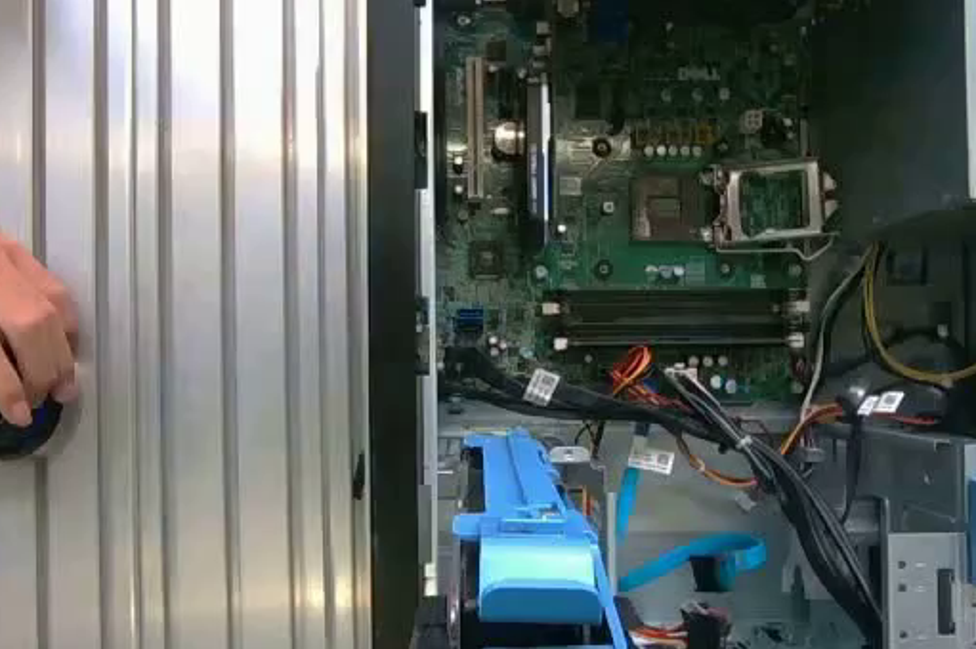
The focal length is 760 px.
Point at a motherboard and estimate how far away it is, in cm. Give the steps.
Location: (625, 180)
Edge pixels: (615, 359), (636, 37)
Size in pixels = √((636 − 615)² + (359 − 37)²) = 323 px
True size ≈ 20.0 cm
Distance = focal length × true size ÷ size in pixels = 760 × 20.0 ÷ 323 = 47.1 cm
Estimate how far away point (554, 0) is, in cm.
45.1
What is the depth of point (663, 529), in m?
0.48
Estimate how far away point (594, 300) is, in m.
0.46
